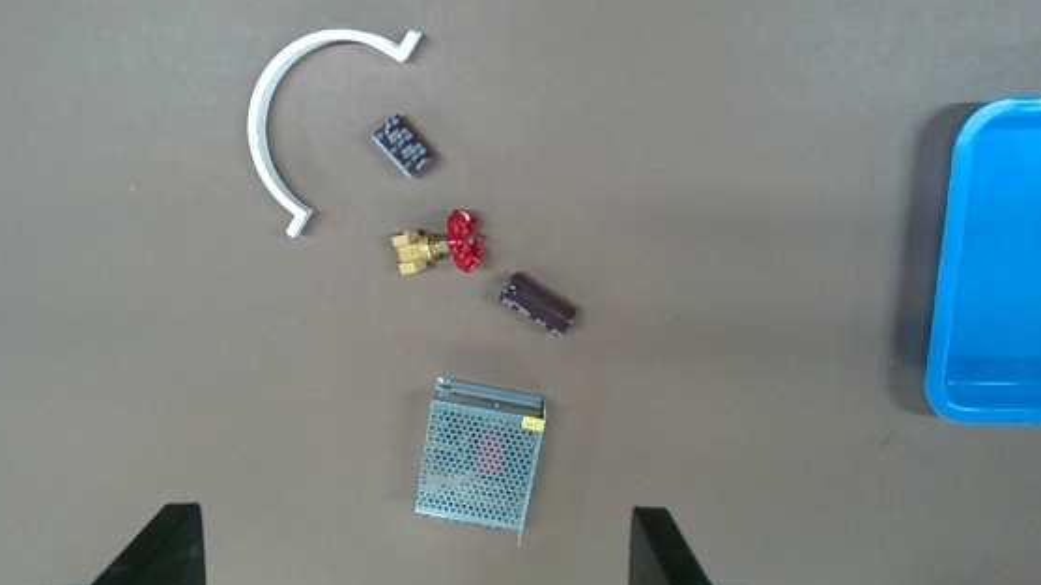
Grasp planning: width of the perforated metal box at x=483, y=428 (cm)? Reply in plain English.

A grasp on the perforated metal box at x=483, y=428 requires a jaw opening of about 10.0 cm.

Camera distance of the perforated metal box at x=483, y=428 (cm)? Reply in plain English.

Along the camera's viewing axis, the perforated metal box at x=483, y=428 is 63.0 cm out.

